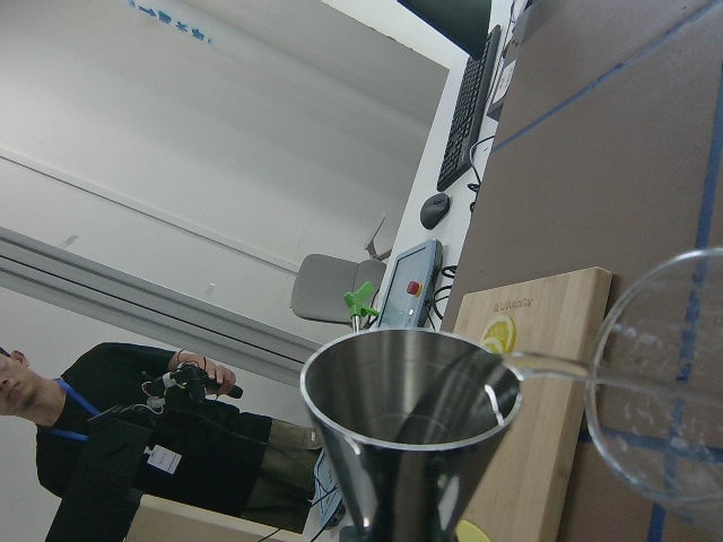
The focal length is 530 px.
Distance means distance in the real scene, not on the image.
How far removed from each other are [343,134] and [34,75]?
4.798 ft

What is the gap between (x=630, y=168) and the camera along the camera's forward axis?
483 mm

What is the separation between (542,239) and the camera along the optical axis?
0.578 meters

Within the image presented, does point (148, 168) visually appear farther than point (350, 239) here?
No

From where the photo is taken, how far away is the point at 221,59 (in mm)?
2643

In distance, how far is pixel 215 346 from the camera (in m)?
0.622

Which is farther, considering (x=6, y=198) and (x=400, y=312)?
(x=6, y=198)

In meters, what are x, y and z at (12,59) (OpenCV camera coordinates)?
(-1.579, -0.973, 2.361)

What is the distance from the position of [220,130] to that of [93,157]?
0.595 meters

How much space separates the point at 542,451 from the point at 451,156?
0.926 m

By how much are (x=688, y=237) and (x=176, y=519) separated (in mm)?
1132

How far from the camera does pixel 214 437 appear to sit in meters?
1.546

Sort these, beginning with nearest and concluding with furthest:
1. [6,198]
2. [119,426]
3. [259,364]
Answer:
[259,364]
[119,426]
[6,198]

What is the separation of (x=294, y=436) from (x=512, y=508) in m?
1.279

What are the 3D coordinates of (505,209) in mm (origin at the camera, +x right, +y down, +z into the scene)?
(188, -85, 689)

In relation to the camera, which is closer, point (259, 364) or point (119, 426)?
point (259, 364)

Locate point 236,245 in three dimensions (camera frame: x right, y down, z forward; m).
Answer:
(-0.604, -0.137, 2.533)

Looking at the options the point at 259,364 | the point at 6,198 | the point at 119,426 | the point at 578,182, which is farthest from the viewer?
the point at 6,198

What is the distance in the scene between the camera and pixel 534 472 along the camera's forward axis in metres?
0.426

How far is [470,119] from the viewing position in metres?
1.211

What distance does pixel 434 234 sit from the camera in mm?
1203

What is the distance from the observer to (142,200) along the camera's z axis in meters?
2.442

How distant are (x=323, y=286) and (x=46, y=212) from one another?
1.290m
